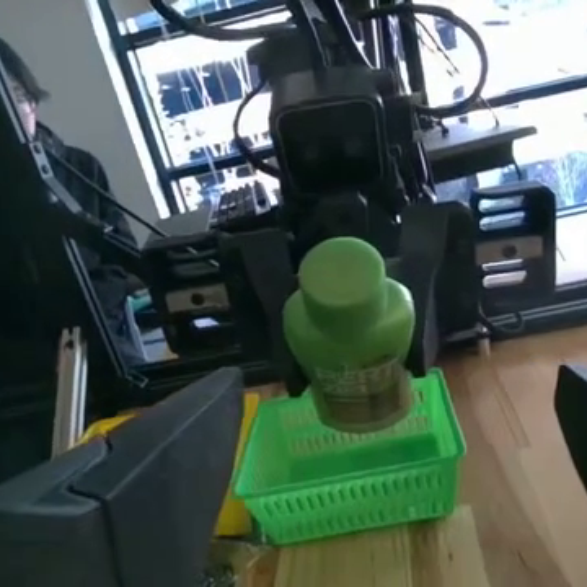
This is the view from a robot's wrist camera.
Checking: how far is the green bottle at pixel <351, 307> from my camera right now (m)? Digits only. 0.133
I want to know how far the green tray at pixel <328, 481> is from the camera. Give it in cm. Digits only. 32.7
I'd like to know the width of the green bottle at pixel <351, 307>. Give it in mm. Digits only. 36
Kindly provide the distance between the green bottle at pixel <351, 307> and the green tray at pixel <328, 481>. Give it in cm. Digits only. 22.5
